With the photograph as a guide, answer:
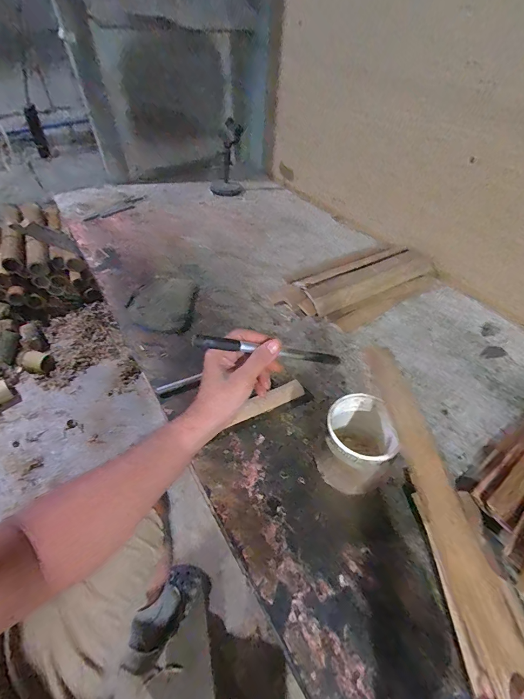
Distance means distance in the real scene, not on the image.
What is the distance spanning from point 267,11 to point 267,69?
146 millimetres

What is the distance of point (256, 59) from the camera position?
1133 mm

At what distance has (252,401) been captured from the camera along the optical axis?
1.790 ft

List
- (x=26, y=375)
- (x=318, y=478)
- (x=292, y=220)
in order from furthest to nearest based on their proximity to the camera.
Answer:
1. (x=26, y=375)
2. (x=292, y=220)
3. (x=318, y=478)

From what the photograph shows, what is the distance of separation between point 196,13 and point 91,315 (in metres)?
1.075

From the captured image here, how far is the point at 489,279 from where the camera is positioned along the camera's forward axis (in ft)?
2.444

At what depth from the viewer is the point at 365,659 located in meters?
0.351

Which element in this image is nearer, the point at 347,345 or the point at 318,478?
the point at 318,478

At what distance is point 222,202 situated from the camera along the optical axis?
1.084 m

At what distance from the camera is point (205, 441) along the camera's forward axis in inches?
15.12

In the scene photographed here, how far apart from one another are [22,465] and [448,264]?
133.1 cm

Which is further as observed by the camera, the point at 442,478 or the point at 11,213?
the point at 11,213

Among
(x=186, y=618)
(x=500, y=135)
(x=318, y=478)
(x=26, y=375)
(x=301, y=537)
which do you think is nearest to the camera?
(x=301, y=537)

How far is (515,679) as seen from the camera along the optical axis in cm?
24.7

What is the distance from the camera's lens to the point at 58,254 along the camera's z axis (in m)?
1.189

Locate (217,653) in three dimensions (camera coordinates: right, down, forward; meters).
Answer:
(-0.100, 0.694, 0.740)

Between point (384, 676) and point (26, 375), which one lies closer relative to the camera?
point (384, 676)

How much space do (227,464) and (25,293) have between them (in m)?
1.252

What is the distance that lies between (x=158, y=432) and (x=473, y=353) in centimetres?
62.9

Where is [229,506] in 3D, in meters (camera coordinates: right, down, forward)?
(-0.045, 0.217, 0.446)

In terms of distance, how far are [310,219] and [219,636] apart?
1.144m

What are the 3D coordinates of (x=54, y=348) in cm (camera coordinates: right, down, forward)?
(-79.6, -0.3, 124.8)

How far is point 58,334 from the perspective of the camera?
1287 millimetres
